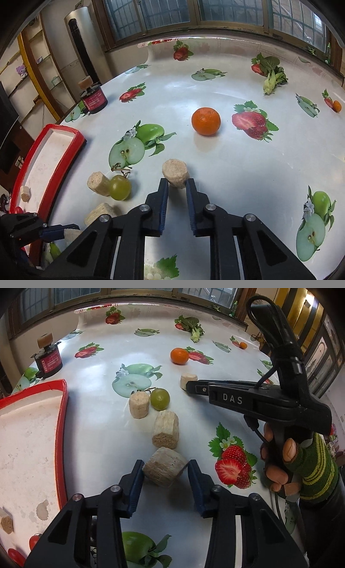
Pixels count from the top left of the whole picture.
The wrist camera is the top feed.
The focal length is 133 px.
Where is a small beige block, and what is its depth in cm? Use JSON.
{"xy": [175, 174], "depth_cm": 11.7}
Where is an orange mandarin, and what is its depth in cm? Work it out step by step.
Location: (206, 121)
Endpoints: (206, 107), (206, 136)
Span in pixels = 136 - 107 = 29 px
True span ≈ 3.6 cm
Depth = focal length × true span / span in pixels = 133 × 3.6 / 29 = 16.5 cm
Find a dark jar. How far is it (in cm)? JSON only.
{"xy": [95, 100], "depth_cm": 25.6}
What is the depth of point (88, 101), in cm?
25.0
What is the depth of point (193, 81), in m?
0.276
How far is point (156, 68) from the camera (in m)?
0.382
